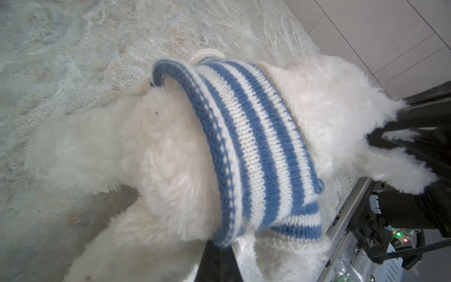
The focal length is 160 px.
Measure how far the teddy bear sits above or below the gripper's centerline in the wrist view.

2.3 inches up

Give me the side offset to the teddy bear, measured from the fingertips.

0.2 inches to the right

